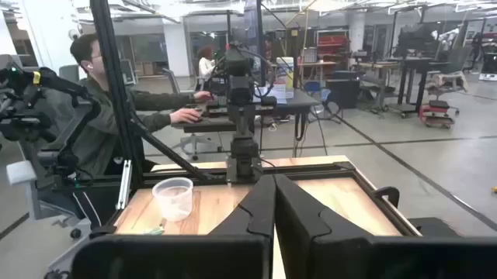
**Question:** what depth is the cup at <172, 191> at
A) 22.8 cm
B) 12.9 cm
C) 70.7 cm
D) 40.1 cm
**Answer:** C)

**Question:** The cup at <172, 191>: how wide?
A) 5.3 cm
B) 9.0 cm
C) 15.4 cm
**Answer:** B)

